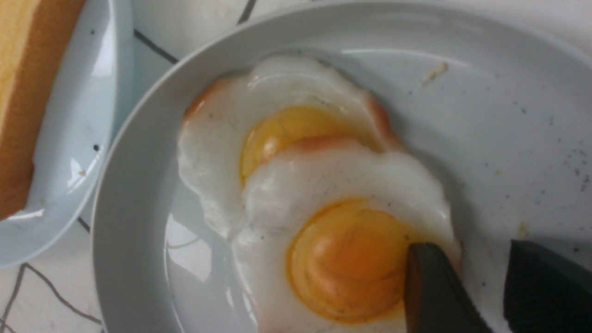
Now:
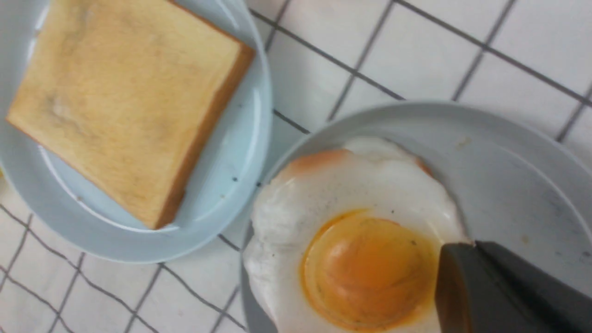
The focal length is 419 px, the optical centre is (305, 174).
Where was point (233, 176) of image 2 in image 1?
[93, 143]
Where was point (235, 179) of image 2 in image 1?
[96, 148]
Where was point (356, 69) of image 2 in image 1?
out of view
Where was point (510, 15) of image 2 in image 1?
out of view
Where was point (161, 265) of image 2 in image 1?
[24, 264]
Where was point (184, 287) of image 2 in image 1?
[53, 293]
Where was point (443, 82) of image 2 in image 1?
out of view
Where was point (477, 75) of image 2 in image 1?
out of view
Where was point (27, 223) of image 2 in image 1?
out of view
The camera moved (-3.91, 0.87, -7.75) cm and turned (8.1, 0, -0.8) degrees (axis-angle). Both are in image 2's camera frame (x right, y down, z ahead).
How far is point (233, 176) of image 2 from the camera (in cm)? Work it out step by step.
Match in image 1: (93, 143)
Lens distortion: small
With the camera's turn undone = (93, 143) rotated by (-8.1, 0, 0.8) degrees = (93, 199)
Shift in x = 93 − 233 = -140 px
Pixels from centre = 93 − 305 = -212 px
Depth = (focal length × move right − pixels from centre × move ahead) ÷ shift = (419 × (-3.91) − (-212) × (-7.75)) ÷ (-140) = (-1638.29 − 1643) ÷ (-140) = -3281.29 ÷ (-140) = 23.4 cm
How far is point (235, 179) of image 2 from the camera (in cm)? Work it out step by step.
Match in image 1: (96, 148)
Lens distortion: small
With the camera's turn undone = (96, 148) rotated by (-8.1, 0, 0.8) degrees = (96, 204)
Shift in x = 96 − 235 = -139 px
Pixels from centre = 96 − 305 = -209 px
Depth = (focal length × move right − pixels from centre × move ahead) ÷ shift = (419 × (-3.91) − (-209) × (-7.75)) ÷ (-139) = (-1638.29 − 1619.75) ÷ (-139) = -3258.04 ÷ (-139) = 23.4 cm
